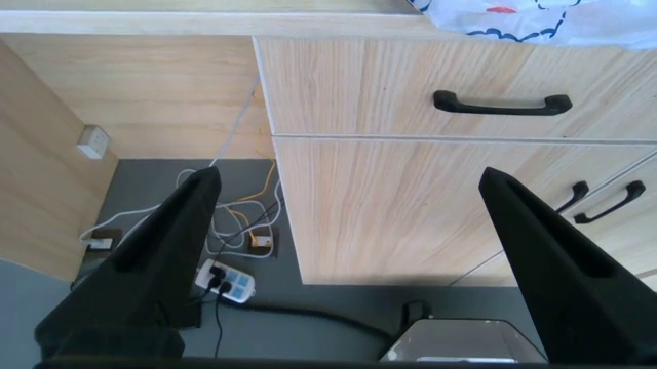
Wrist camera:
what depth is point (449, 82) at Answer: 30.7 cm
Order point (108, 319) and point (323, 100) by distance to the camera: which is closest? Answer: point (108, 319)
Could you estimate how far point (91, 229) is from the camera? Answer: 105.2 cm
